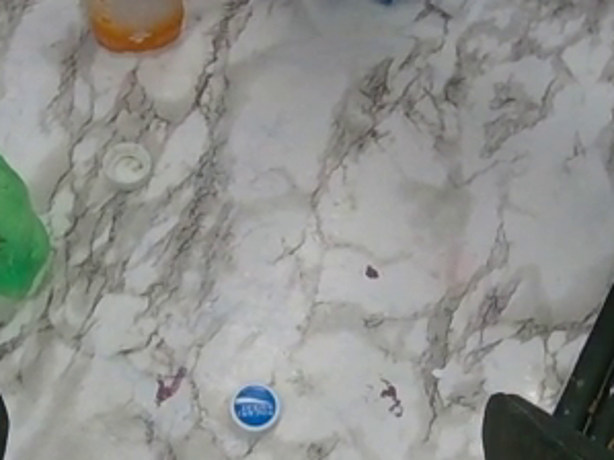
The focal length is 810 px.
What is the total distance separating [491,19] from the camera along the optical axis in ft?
2.052

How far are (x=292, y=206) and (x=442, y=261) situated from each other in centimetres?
10.5

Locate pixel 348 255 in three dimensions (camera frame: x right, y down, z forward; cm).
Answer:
(2.6, 1.7, 52.5)

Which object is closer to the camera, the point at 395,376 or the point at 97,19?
the point at 395,376

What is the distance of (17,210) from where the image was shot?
1.396ft

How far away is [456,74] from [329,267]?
0.601 feet

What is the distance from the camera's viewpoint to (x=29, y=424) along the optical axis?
17.94 inches

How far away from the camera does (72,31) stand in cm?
58.3

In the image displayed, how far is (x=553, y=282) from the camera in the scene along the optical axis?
0.531 m

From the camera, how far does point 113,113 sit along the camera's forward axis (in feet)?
1.822

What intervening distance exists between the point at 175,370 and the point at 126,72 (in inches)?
8.66

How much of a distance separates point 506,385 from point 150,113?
11.65 inches

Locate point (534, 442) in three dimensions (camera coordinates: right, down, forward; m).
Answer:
(0.034, 0.032, 0.120)

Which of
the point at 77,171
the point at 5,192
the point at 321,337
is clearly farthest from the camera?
the point at 77,171

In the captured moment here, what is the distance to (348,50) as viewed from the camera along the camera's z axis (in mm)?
599

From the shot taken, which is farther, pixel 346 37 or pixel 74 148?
pixel 346 37

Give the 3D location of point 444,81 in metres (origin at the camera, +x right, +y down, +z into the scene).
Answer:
(0.098, -0.106, 0.595)

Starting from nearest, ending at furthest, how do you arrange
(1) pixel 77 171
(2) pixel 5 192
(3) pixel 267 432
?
(2) pixel 5 192 < (3) pixel 267 432 < (1) pixel 77 171

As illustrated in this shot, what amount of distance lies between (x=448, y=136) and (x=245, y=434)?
253mm

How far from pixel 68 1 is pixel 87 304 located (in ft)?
0.781

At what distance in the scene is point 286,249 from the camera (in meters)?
0.523

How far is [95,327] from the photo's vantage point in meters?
0.486

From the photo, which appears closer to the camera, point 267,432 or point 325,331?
point 267,432
